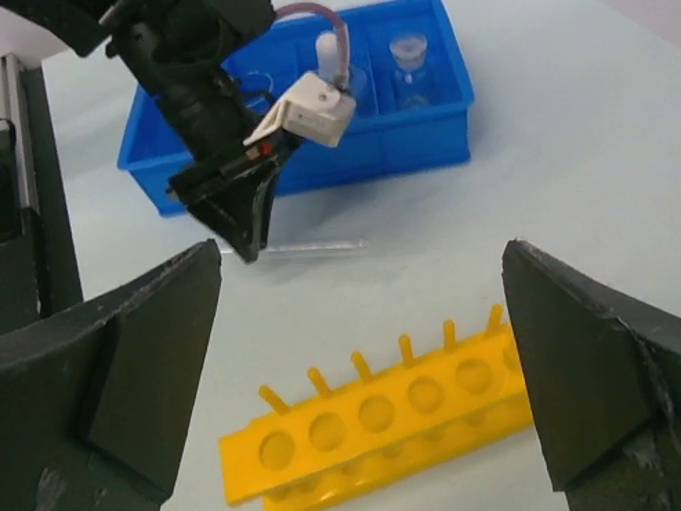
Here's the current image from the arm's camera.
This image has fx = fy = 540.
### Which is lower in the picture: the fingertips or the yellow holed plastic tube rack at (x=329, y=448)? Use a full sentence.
The yellow holed plastic tube rack at (x=329, y=448) is lower in the picture.

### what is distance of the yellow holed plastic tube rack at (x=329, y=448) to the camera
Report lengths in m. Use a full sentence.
The picture puts the yellow holed plastic tube rack at a depth of 0.320 m.

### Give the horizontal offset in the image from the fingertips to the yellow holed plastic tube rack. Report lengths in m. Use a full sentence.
The arm's lateral step to align the jaws with the yellow holed plastic tube rack is 0.020 m left.

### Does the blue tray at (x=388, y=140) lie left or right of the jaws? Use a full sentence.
The blue tray lies to the gripper's right.

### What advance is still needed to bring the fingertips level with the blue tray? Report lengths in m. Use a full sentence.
Only counting the approach direction, the blue tray is forward of the fingertip plane by 0.278 m.

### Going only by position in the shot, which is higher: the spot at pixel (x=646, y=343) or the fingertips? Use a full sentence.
In the shot, the fingertips appear higher than the spot at pixel (x=646, y=343).

